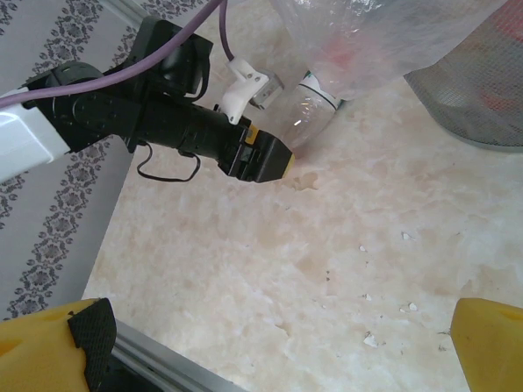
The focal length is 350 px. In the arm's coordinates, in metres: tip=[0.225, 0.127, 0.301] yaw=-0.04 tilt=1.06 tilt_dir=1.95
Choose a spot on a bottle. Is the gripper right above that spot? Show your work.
Bottle: pixel (316, 111)
Spot straight below the gripper: (476, 344)
Gap right in the image ~ -0.119 m
Gap up in the image ~ 0.288 m
Image right, in the arm's axes = (cos(yaw), sin(yaw)) = (cos(-0.04), sin(-0.04)) = (0.999, -0.040)
Image up, in the arm's axes = (-sin(yaw), cos(yaw)) = (0.040, 0.999)
Move = gap right * image right + gap up * image up = -0.119 * (0.999, -0.040) + 0.288 * (0.040, 0.999) = (-0.107, 0.292) m
New position = tip + move = (0.225, 0.127) + (-0.107, 0.292) = (0.118, 0.419) m
Distance to move = sqrt((-0.107)**2 + 0.292**2) = 0.311 m
Lined up (within 0.02 m)? 0.311 >= 0.02, so no
